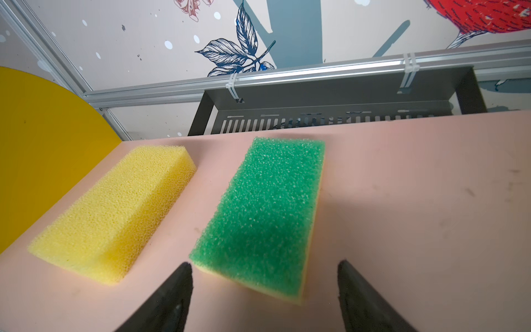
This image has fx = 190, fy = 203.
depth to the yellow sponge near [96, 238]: 13cm
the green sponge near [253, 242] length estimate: 11cm
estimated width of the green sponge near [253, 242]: 7cm
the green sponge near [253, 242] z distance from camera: 11cm
